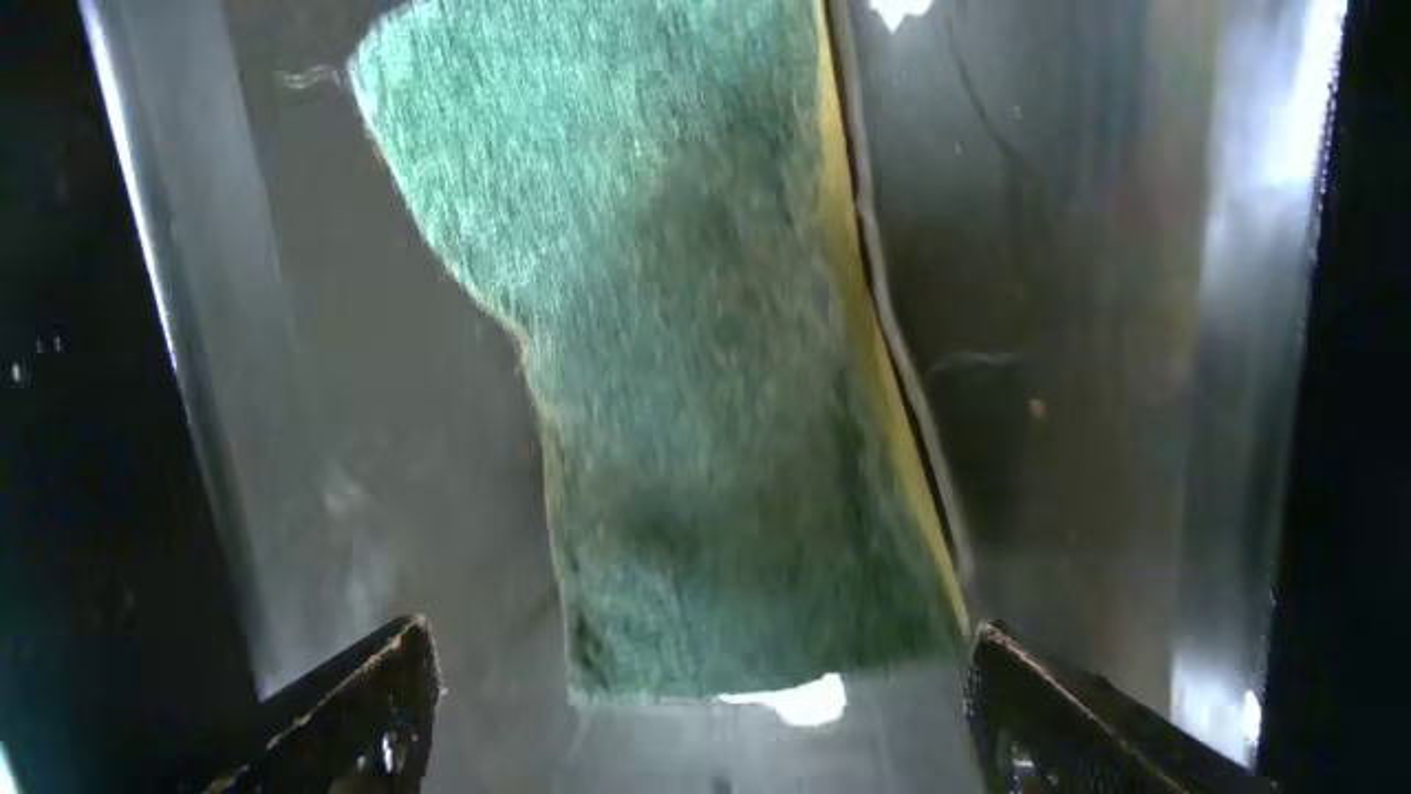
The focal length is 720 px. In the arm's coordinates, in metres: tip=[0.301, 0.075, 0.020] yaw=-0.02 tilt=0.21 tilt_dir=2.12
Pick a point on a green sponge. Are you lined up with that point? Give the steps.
Green sponge: pixel (605, 140)
Spot straight below the gripper: (716, 566)
Error right in the image ≈ -0.009 m
Error up in the image ≈ 0.065 m
Image right, in the arm's axes = (cos(yaw), sin(yaw)) = (cos(-0.02), sin(-0.02)) = (1.000, -0.020)
Image up, in the arm's axes = (-sin(yaw), cos(yaw)) = (0.020, 1.000)
Move = error right · image right + error up · image up = -0.009 · (1.000, -0.020) + 0.065 · (0.020, 1.000) = (-0.008, 0.065) m
Target = tip + move = (0.301, 0.075) + (-0.008, 0.065) = (0.293, 0.140) m
Length of the move = √((-0.008)² + 0.065²) = 0.065 m
Lined up (within 0.02 m)? 0.065 ≥ 0.02, so no
